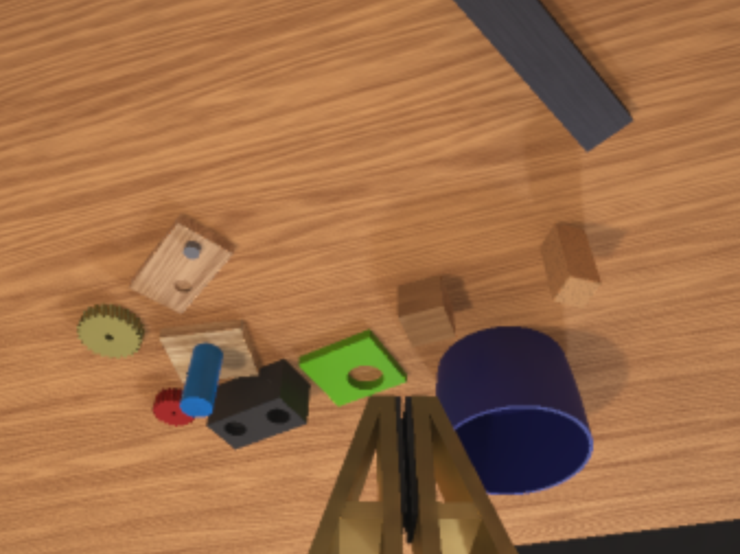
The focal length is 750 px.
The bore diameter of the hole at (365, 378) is 3.3 centimeters.
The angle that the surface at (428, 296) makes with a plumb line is 1°.
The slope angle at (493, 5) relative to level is 0°.
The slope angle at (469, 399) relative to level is 89°.
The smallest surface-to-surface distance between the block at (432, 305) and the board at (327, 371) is 3.7 centimeters.
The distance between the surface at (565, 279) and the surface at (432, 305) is 10.2 centimeters.
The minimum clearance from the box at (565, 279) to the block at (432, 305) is 7.7 centimeters.
